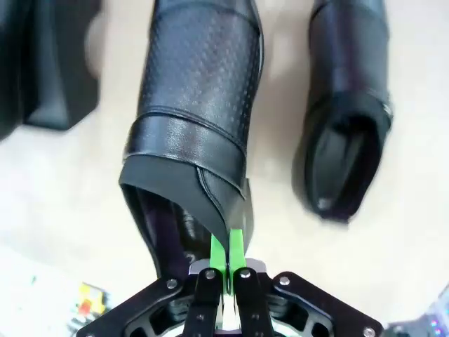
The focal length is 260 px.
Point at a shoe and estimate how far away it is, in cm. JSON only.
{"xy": [184, 182], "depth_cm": 11.4}
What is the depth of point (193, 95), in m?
0.119
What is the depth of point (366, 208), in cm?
29.8
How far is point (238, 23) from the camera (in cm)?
12.5
